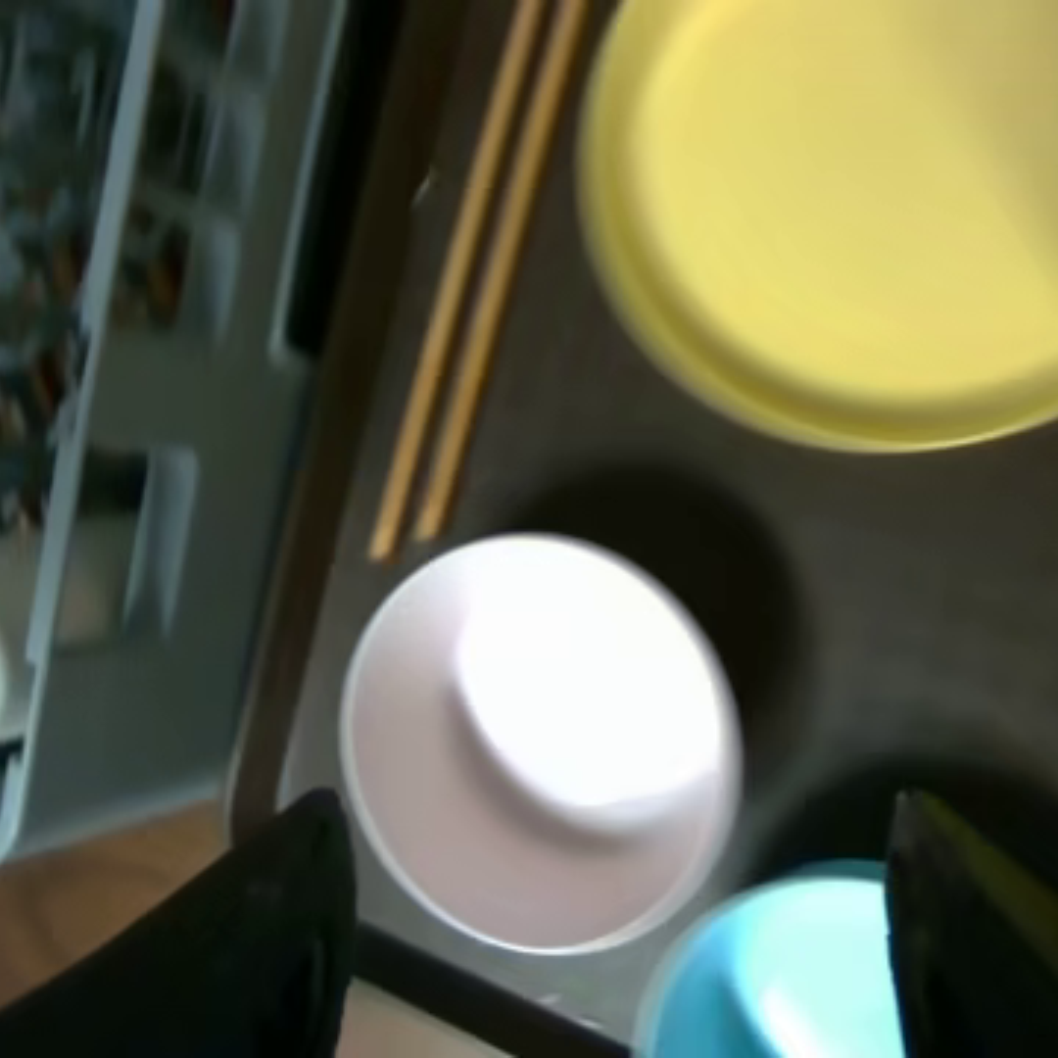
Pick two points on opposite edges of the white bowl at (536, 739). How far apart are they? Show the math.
Physical size: about 12.6 cm
Edges: (539, 536), (539, 953)
Apparent size = 953 - 536 = 417 px
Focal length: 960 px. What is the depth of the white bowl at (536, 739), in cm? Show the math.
Depth = focal length * physical size / apparent size = 960 * 12.6 / 417 = 29.0 cm
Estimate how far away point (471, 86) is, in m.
0.32
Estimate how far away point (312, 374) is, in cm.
33.6
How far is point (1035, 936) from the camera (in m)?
0.07
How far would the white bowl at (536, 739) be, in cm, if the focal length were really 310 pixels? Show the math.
Depth = focal length * physical size / apparent size = 310 * 12.6 / 417 = 9.4 cm
